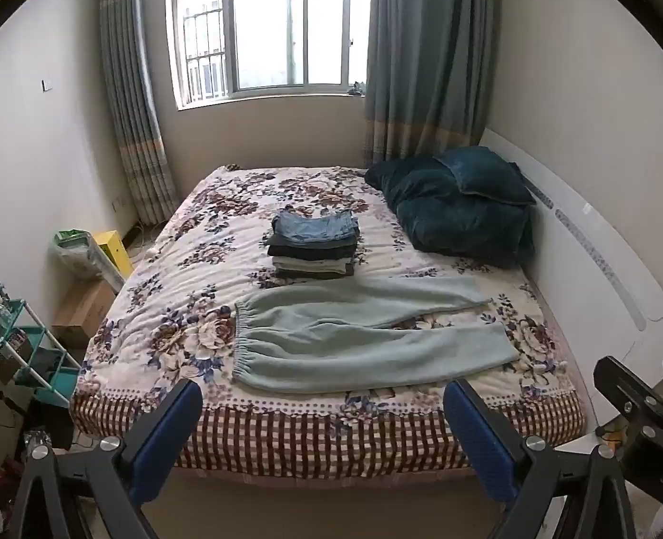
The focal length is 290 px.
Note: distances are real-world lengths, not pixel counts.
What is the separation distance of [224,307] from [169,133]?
1.794 meters

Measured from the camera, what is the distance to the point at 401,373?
2.558ft

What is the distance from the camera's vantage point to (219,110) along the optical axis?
1.825 meters

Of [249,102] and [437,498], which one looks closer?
[437,498]

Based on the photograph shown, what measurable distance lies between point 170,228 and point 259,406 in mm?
1137

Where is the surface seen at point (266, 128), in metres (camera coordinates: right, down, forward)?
(-0.462, -1.044, 1.938)

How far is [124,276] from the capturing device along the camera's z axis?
5.517 ft

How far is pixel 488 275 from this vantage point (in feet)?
3.727

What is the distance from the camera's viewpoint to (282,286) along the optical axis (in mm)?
1014

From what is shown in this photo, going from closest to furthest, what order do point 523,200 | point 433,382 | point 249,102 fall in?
point 433,382
point 523,200
point 249,102

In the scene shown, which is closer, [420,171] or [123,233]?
[420,171]

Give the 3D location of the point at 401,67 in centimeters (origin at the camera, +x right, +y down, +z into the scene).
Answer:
(45.5, -131.9, 153.6)

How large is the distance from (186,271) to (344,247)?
25.52 inches

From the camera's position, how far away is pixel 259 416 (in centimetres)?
66.7

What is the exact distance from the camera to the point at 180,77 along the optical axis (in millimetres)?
1676

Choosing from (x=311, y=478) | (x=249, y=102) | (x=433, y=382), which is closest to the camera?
(x=311, y=478)

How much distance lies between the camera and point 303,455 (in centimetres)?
59.9

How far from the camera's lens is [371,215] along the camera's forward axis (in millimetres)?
1435

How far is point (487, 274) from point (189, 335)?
1.187 m

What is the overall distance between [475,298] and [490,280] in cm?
17.0

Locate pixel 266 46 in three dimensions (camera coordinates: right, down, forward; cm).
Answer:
(-44.5, -162.5, 162.2)

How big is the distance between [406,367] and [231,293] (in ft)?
2.107

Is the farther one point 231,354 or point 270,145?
point 270,145
